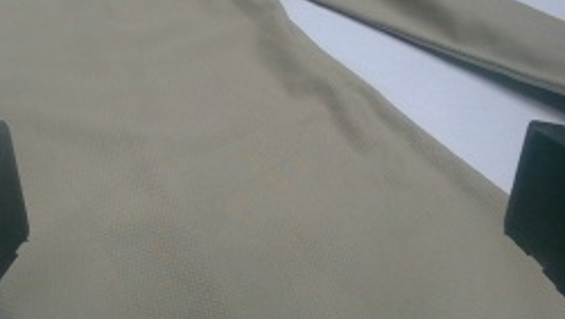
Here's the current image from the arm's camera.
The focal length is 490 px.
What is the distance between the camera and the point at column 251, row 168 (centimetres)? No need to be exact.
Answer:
18 cm.
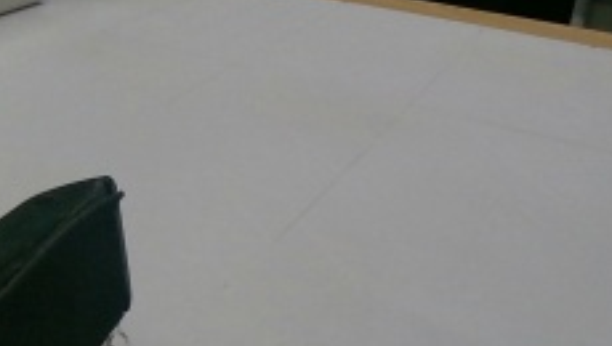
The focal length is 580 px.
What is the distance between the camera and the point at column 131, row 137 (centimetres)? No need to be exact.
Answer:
30 cm.
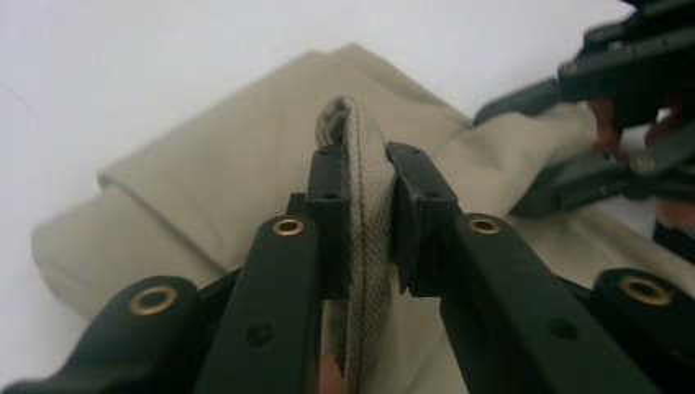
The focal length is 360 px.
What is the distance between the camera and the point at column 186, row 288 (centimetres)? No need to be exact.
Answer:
6 cm.
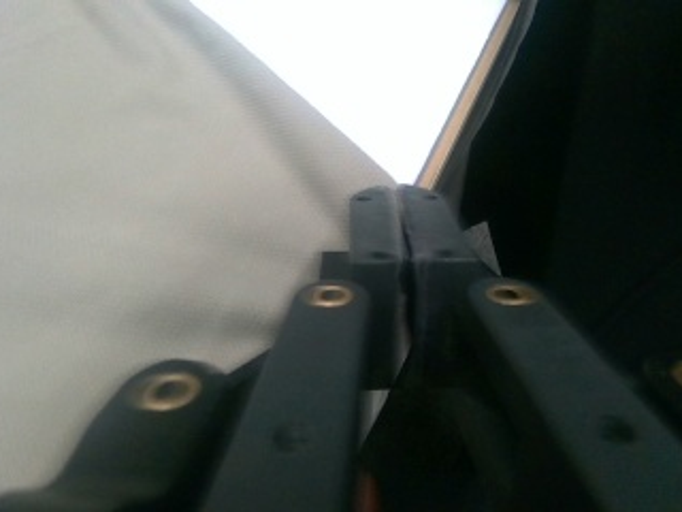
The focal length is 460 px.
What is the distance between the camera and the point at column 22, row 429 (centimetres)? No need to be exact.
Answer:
10 cm.
